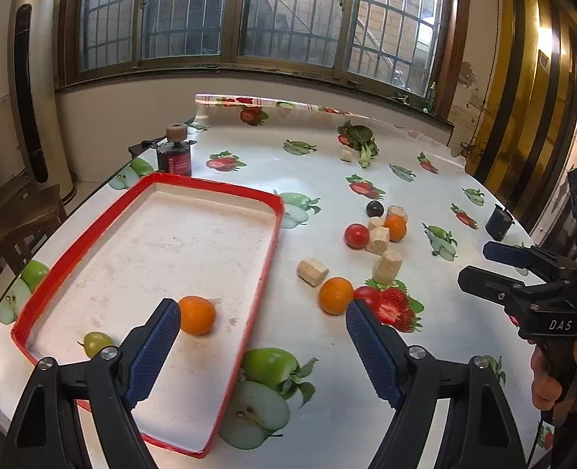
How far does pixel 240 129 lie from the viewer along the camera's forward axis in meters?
0.594

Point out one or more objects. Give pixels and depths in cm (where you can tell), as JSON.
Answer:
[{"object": "orange", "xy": [336, 294], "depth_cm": 22.1}, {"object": "red tomato", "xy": [368, 296]}, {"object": "dark plum", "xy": [374, 209], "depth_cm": 36.9}, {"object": "green grape", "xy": [96, 343], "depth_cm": 13.8}, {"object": "dark cup", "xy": [499, 221]}, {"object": "dark red jar", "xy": [174, 159], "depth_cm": 34.4}]

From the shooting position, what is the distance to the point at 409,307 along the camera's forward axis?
10.10 inches

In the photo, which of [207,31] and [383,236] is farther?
[207,31]

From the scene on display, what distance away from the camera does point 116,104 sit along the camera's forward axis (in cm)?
118.6

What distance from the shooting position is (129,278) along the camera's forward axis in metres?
0.216

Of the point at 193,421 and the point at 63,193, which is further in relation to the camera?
the point at 63,193

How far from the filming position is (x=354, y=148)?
620mm

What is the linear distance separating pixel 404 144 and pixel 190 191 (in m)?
0.622

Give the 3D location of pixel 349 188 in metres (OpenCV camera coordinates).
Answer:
(0.112, -0.083, 0.440)

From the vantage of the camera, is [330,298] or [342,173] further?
[342,173]

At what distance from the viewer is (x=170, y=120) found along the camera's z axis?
1300mm

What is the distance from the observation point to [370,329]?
91mm

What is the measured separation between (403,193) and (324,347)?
38.7cm

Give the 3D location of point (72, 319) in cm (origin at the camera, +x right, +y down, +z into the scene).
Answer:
(-20.3, 8.3, 16.0)

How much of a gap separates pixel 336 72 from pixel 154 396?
1.529 metres

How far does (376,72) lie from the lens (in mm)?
1262

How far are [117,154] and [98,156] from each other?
200 mm
